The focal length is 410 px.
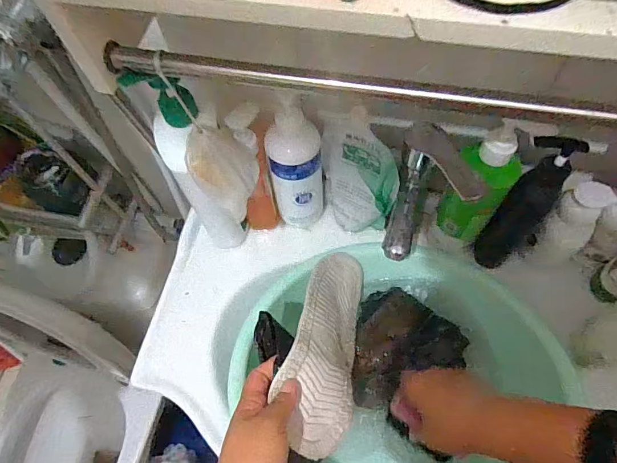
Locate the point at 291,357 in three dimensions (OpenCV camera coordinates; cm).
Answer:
(-1.6, 12.2, 39.6)

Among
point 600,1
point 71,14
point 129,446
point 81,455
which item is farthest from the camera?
point 81,455

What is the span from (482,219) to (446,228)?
0.153 feet

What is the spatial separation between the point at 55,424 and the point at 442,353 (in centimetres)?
102.7

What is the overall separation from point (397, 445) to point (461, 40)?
428mm

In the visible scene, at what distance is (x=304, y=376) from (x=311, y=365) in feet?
0.044

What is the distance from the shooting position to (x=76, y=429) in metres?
1.088

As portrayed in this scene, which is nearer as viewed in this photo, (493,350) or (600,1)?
(600,1)

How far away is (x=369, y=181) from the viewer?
1.626ft

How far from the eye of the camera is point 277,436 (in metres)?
0.317

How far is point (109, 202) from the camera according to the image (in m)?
0.705

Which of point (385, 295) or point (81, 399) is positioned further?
point (81, 399)

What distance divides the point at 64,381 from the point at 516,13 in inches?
48.74

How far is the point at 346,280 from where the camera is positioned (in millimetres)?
541

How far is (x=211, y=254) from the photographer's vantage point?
0.573 meters

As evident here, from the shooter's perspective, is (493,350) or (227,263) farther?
(227,263)

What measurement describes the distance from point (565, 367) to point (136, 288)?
0.717 m

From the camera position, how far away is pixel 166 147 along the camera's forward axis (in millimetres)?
429

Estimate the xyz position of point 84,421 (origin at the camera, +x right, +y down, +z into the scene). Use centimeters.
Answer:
(-60.3, 51.0, 110.7)

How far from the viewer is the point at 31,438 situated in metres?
0.997

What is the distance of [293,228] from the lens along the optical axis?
0.597m

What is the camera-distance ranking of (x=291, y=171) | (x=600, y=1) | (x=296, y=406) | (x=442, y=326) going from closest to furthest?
(x=600, y=1) < (x=296, y=406) < (x=291, y=171) < (x=442, y=326)

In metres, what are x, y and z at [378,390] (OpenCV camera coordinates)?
(0.086, 0.196, 0.505)
